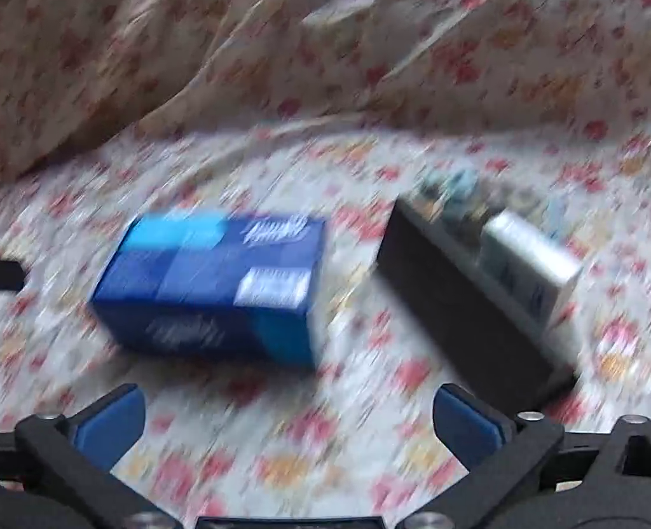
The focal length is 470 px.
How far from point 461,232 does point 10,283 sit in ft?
1.007

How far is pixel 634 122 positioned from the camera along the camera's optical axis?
0.427 metres

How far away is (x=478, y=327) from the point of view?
27.0 cm

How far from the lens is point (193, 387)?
1.000ft

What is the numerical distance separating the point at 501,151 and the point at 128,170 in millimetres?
421

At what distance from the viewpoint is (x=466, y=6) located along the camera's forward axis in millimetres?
433

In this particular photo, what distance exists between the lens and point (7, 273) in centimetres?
18.8

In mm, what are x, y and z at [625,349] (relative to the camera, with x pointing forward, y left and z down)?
(288, -217, 59)

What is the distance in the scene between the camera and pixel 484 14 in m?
0.427

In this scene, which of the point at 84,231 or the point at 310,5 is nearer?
the point at 84,231

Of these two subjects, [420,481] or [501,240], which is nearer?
[420,481]

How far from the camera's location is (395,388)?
0.293 meters

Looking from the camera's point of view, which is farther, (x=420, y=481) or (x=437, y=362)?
(x=437, y=362)

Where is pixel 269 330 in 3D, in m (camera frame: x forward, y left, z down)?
(0.282, 0.033, 0.040)

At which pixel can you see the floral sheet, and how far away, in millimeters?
(280,458), 267 millimeters

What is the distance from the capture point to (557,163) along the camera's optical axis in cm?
44.8

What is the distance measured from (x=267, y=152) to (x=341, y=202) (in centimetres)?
12.0

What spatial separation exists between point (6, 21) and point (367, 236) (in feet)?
1.889
